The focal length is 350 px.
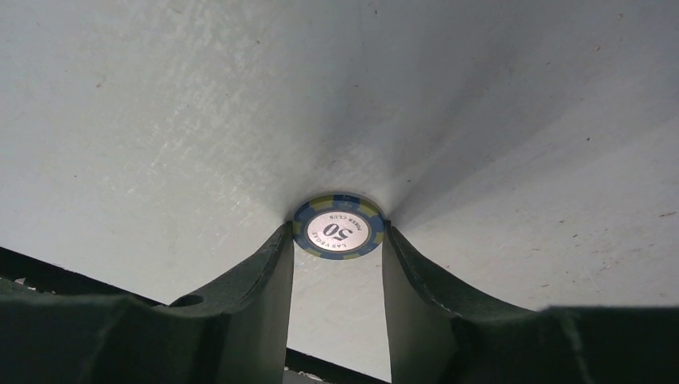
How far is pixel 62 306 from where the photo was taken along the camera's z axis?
33mm

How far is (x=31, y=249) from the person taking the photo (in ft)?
0.526

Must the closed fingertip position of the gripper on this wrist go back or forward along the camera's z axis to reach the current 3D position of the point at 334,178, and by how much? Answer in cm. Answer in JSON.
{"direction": "back", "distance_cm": 2.1}

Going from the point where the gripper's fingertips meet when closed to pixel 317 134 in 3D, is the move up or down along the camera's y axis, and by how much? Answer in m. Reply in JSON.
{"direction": "up", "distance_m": 0.036}

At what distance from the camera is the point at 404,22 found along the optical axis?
90mm

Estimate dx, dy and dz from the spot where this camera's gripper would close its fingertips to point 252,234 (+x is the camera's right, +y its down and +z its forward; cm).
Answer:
(-3.8, 0.2, 0.2)

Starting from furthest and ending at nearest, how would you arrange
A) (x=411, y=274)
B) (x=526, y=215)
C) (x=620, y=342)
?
(x=526, y=215) > (x=411, y=274) > (x=620, y=342)

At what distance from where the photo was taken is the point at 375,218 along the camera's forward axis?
0.458 ft

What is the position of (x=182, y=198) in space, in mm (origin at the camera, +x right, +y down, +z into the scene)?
(-63, 3, 136)

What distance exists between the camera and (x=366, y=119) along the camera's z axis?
0.110 metres

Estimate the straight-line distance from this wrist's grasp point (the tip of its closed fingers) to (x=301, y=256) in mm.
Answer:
26

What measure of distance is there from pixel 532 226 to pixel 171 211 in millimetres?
151

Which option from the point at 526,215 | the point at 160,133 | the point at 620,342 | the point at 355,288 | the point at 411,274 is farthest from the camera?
the point at 355,288

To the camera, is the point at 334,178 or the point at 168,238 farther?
the point at 168,238

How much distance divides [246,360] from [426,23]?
0.089m

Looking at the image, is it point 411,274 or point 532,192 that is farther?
point 532,192

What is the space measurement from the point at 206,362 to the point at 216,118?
0.259ft

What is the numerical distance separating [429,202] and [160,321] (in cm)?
11.3

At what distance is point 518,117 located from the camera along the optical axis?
4.30 inches

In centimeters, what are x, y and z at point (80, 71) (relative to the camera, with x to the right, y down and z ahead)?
(-7.6, -3.5, 9.9)

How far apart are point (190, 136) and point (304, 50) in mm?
50

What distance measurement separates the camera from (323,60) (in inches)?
3.81

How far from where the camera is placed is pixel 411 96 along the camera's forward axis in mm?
105

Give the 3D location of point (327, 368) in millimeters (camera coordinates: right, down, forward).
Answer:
(-11, 139, 272)

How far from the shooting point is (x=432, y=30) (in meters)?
0.091

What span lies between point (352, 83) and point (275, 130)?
3.0 centimetres

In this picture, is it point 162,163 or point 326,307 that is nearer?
point 162,163
